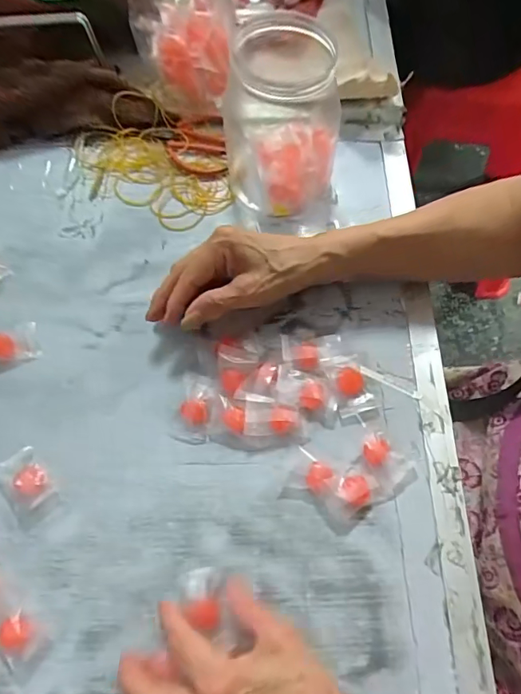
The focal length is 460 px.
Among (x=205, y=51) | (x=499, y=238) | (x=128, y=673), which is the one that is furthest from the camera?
(x=205, y=51)

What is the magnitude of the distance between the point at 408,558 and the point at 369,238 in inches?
9.89

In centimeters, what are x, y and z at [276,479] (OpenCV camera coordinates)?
(1.3, 10.6, 36.1)

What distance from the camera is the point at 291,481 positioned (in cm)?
35.0

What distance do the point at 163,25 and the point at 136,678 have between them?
55.9 centimetres

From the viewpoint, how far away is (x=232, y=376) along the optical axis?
15.31 inches

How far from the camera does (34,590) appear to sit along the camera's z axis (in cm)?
34.1

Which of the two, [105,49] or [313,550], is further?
[105,49]

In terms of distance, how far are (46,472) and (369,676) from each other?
28.9 cm

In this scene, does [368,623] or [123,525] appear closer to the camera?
[368,623]

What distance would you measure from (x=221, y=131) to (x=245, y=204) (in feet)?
0.313

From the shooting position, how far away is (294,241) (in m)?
0.387

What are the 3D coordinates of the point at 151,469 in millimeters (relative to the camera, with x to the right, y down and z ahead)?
(-89, 101, 377)

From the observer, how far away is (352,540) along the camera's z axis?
0.335 metres

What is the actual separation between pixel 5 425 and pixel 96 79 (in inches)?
13.89

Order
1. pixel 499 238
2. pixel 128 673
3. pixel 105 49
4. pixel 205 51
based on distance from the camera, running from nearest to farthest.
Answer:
1. pixel 128 673
2. pixel 499 238
3. pixel 205 51
4. pixel 105 49

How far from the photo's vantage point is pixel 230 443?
38.0 centimetres

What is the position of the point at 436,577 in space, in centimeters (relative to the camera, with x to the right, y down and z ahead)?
(12.8, 16.8, 31.6)

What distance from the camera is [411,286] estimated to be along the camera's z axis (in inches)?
16.54

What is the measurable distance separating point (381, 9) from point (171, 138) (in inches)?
12.19

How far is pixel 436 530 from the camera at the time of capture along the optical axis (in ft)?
1.084

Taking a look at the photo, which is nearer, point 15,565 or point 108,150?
point 15,565

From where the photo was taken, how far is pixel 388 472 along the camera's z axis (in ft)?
1.149
